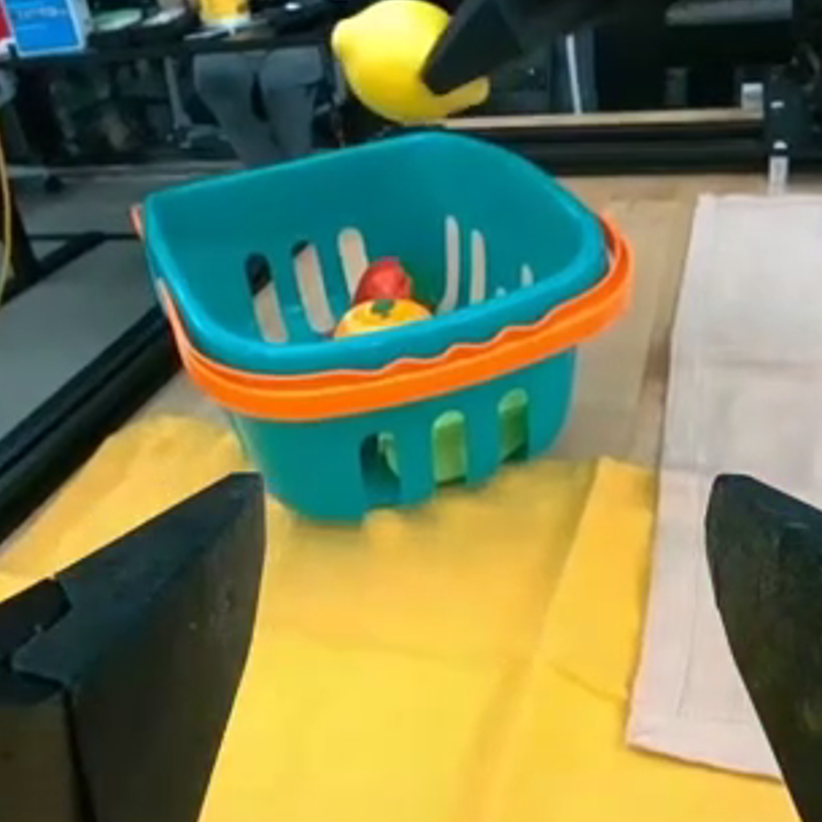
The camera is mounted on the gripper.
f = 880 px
The image puts the tub at a depth of 277 mm.
The tub measures 158 mm across.
